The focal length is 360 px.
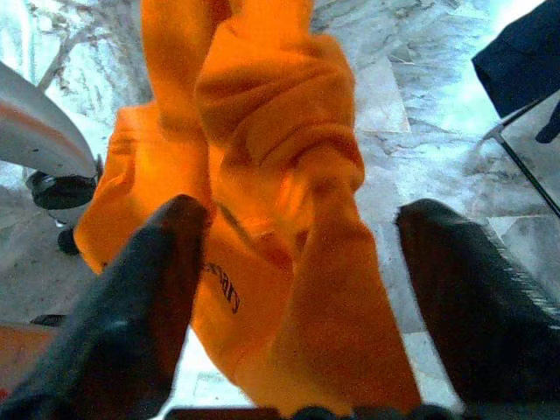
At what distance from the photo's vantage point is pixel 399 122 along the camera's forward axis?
1060mm

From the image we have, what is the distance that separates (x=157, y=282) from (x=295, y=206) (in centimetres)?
4.7

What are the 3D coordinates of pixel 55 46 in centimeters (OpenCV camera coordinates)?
(-61.1, -43.2, 96.4)

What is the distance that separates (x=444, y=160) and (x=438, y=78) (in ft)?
1.069

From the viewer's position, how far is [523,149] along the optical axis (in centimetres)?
114.1

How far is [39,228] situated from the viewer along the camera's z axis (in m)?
0.832

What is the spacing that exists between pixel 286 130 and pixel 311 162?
0.012m

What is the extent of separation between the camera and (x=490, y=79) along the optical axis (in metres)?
0.569

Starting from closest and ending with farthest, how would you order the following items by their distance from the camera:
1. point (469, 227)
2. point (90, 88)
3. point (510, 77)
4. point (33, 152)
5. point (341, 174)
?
1. point (469, 227)
2. point (341, 174)
3. point (33, 152)
4. point (510, 77)
5. point (90, 88)

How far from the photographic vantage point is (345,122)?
0.107 meters

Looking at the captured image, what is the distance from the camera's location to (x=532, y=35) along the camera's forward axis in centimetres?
49.1

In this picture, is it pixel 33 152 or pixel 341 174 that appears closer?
pixel 341 174

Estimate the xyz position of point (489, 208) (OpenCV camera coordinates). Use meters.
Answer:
(0.604, 0.010, 1.015)

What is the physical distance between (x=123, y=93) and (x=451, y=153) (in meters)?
0.949

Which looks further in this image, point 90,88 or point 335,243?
point 90,88

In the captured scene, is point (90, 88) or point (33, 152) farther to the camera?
point (90, 88)

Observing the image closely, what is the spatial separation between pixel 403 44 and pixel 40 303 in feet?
4.250

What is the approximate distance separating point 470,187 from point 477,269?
1097mm

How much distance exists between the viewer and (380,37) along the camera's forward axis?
1194 mm

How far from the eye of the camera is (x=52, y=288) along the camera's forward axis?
2.587 ft

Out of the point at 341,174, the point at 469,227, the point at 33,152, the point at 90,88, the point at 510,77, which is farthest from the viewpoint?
the point at 90,88

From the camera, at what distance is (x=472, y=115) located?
1.147 metres

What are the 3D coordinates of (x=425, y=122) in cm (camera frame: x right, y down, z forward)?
(44.9, -25.3, 108.7)
